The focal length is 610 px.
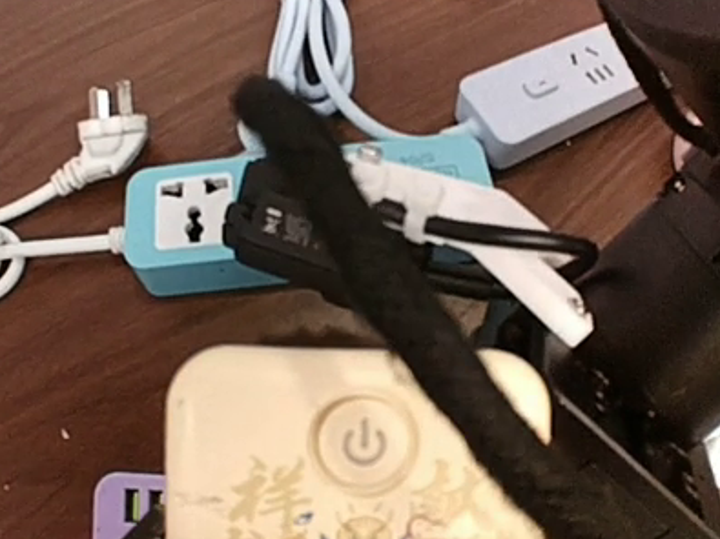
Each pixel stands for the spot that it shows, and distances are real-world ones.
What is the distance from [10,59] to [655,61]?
37.7cm

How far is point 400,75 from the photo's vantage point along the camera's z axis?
32.0 cm

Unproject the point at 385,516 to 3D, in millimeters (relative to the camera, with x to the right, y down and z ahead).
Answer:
(4, 34, 79)

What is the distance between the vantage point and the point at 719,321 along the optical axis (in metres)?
0.115

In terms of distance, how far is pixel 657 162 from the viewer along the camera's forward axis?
0.301m

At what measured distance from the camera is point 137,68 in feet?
1.050

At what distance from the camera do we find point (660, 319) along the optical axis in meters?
0.123

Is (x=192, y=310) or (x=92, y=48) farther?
(x=92, y=48)

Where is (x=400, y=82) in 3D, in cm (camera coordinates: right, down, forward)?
(2.2, -10.0, 31.8)

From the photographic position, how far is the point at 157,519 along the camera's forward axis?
88 mm

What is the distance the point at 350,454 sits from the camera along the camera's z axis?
0.081 metres

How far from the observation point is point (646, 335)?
0.409 ft

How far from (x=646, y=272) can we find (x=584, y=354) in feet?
0.077

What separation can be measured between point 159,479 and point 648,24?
0.683 ft

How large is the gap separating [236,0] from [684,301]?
316 millimetres

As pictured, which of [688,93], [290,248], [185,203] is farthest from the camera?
[185,203]

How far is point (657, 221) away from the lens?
0.131 metres

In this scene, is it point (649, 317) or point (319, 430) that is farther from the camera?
point (649, 317)

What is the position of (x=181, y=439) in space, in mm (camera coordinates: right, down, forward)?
(-24, 24, 80)

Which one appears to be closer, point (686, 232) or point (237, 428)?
point (237, 428)

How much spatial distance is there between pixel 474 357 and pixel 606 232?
0.229m

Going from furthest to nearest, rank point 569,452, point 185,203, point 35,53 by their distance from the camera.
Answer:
point 35,53
point 185,203
point 569,452

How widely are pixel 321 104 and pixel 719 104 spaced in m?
0.241
